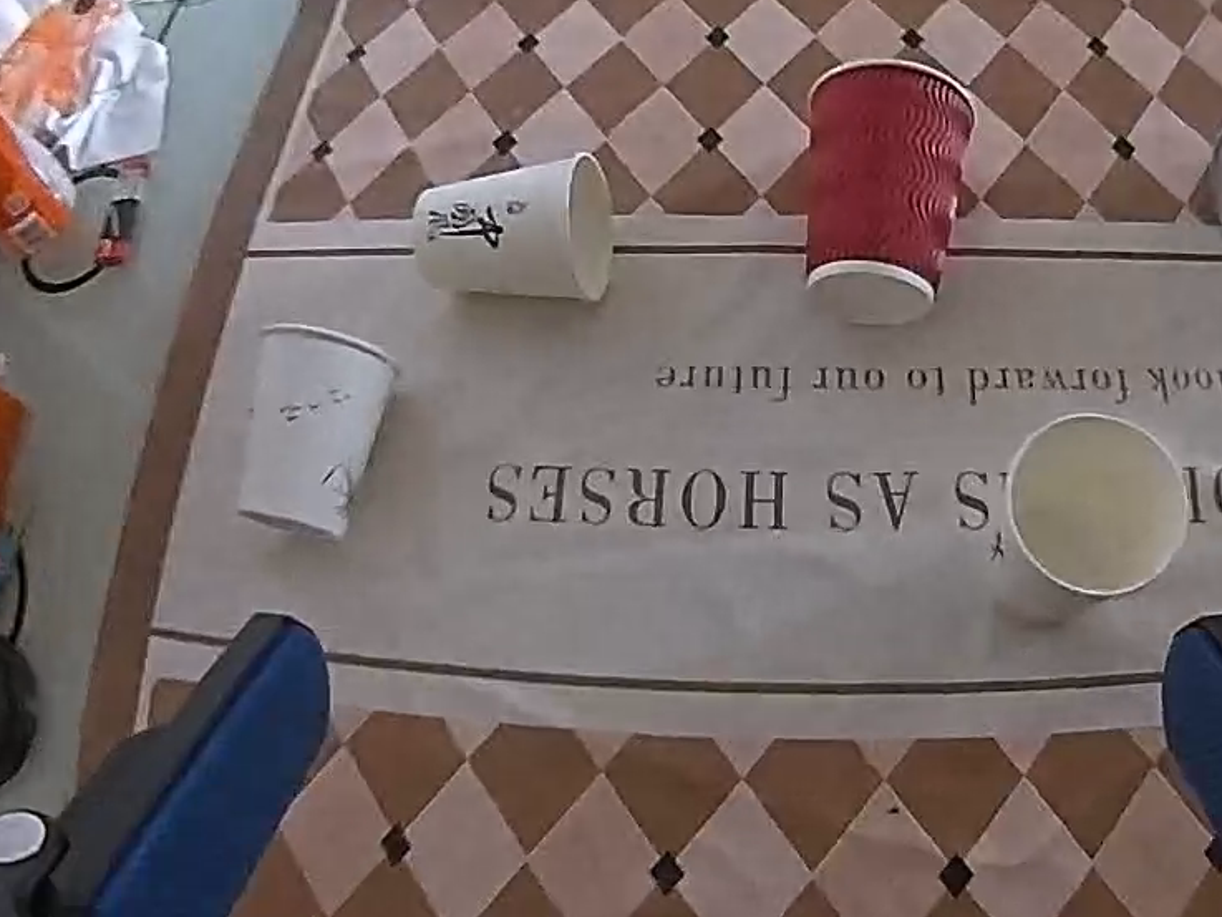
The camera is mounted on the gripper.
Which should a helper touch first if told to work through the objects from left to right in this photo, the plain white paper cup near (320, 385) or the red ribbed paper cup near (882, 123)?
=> the plain white paper cup
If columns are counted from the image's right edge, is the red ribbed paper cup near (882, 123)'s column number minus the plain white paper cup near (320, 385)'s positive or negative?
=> negative
